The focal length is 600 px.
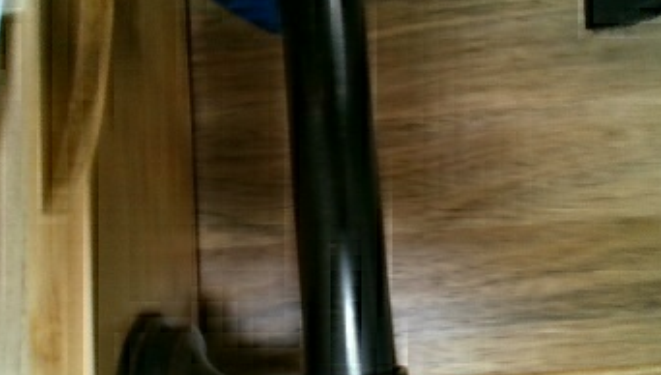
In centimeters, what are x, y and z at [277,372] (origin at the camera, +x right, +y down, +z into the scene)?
(-1.8, 6.3, 20.2)

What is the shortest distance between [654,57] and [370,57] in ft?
0.334

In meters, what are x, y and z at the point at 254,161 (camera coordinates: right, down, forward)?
(-0.027, -0.009, 0.212)

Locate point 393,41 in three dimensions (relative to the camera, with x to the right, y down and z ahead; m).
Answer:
(0.023, -0.053, 0.219)

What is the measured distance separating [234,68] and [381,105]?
0.055 meters

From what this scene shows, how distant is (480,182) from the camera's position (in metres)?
0.212

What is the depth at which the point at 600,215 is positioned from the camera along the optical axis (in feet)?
0.690

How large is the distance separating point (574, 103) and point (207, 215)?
0.137 metres

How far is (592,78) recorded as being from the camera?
0.217m

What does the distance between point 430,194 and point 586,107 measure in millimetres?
64

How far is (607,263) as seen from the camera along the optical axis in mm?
208

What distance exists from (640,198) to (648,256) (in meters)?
0.020

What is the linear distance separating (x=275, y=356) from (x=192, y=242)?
4.8cm

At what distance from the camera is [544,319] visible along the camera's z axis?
206 millimetres

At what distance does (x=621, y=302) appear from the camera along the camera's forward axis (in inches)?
8.14

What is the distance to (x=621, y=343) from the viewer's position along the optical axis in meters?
0.205

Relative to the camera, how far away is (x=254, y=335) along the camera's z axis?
204 mm

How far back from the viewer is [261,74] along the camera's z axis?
0.217m
